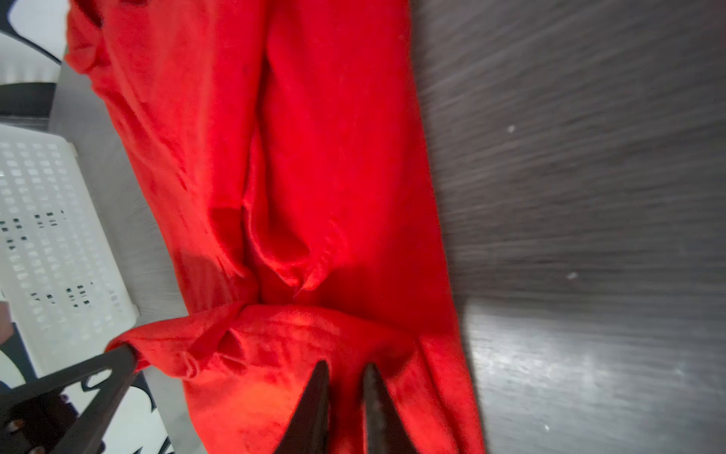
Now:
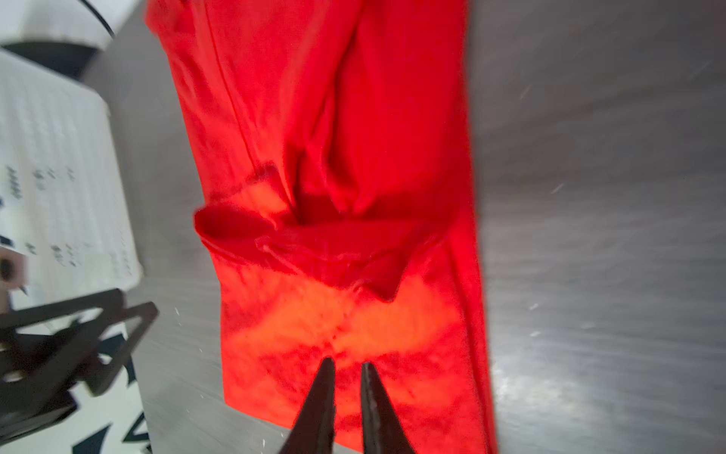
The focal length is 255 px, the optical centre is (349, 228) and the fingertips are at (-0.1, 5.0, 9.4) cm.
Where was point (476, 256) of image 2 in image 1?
[460, 357]
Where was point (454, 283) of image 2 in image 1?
[436, 399]
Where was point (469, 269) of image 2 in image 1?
[452, 375]
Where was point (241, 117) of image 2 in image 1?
[174, 166]
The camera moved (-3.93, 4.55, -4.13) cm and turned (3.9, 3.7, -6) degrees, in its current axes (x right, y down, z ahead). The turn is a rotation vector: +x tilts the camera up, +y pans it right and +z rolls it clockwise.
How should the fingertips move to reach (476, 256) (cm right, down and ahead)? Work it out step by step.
Match in image 1: (460, 357)
Lens distortion: small
Corrected for the turn = (460, 357) rotated by (-3.9, -3.7, 6) degrees = (430, 386)
Parallax in y = 386 - 256 = 130 px
Pixels from centre = 386 - 228 = 158 px
Depth = (focal length * move down - pixels from centre * move ahead) / parallax = (255 * 4.55 - 158 * (-4.13)) / 130 = (1160.25 - (-652.54)) / 130 = 1812.79 / 130 = 13.9 cm
Right of the camera = (x - centre x) * depth / focal length = (476 - 349) * 13.9 / 255 = 6.9 cm
Down from the camera = (y - centre y) * depth / focal length = (256 - 228) * 13.9 / 255 = 1.5 cm
From the fingertips = (right, down, depth) - fingertips = (6.9, 1.5, 13.9) - (-0.1, 5.0, 9.4) = (7.0, -3.5, 4.5) cm
Is that point where the fingertips would close? no
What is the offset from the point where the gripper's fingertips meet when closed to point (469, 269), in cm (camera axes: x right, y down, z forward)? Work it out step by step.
Match in image 1: (452, 375)
Lens distortion: small
Corrected for the turn = (452, 375) rotated by (-3.9, -3.7, 6) degrees = (420, 405)
Parallax in y = 405 - 269 = 136 px
Pixels from centre = 405 - 228 = 177 px
Depth = (focal length * move down - pixels from centre * move ahead) / parallax = (255 * 4.55 - 177 * (-4.13)) / 136 = (1160.25 - (-731.01)) / 136 = 1891.26 / 136 = 13.9 cm
Right of the camera = (x - centre x) * depth / focal length = (469 - 349) * 13.9 / 255 = 6.5 cm
Down from the camera = (y - centre y) * depth / focal length = (269 - 228) * 13.9 / 255 = 2.2 cm
From the fingertips = (right, down, depth) - fingertips = (6.5, 2.2, 13.9) - (-0.1, 5.0, 9.4) = (6.6, -2.8, 4.5) cm
Is that point where the fingertips would close? no
